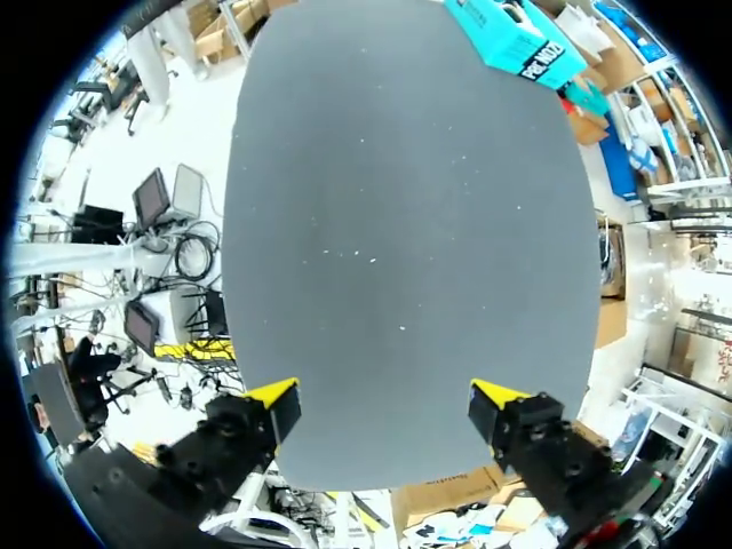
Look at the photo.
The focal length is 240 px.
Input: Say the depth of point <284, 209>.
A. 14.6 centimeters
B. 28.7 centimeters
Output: B.
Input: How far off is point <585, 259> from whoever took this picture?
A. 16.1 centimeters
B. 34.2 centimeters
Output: B.
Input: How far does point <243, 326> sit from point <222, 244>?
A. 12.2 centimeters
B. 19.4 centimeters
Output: A.
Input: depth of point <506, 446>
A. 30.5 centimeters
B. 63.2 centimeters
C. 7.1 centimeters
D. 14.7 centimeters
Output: C.
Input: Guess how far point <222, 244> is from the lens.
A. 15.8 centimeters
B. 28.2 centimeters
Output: B.
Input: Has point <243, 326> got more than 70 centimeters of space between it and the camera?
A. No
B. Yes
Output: A.
